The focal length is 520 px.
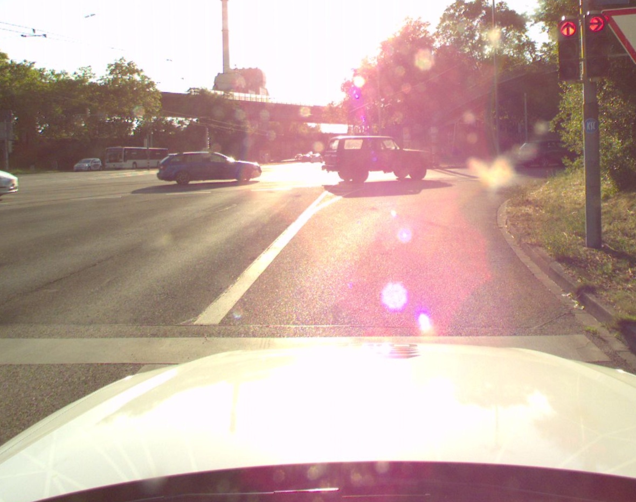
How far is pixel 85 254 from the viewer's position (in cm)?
837

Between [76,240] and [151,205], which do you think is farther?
[151,205]

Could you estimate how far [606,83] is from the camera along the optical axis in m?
8.32

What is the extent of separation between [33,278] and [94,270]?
0.67 m

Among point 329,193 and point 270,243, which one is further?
point 329,193

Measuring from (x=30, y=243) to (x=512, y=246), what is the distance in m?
7.98

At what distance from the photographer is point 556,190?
12.9 m

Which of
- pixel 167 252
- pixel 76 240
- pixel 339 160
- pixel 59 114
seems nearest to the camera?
pixel 167 252

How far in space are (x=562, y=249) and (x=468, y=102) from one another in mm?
55055

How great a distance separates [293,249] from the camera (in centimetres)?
799

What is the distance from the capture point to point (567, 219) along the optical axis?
857 centimetres

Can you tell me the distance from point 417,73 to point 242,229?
2686 inches

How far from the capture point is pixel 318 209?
12.9m

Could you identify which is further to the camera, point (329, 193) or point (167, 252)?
point (329, 193)

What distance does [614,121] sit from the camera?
30.9 ft

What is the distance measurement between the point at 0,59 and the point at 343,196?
245ft

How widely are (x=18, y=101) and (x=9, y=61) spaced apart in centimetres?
682

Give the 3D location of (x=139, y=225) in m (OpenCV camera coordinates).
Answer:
(-3.59, -0.58, 11.25)

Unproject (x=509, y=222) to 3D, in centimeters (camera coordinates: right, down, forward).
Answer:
(353, -51, 937)

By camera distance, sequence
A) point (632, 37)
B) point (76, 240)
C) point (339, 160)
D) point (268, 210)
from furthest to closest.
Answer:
point (339, 160) → point (268, 210) → point (76, 240) → point (632, 37)

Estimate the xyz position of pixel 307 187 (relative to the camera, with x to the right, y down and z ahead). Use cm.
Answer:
(-33, -248, 2029)

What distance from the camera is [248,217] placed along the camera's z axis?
468 inches

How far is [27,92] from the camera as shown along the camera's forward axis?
6394 centimetres
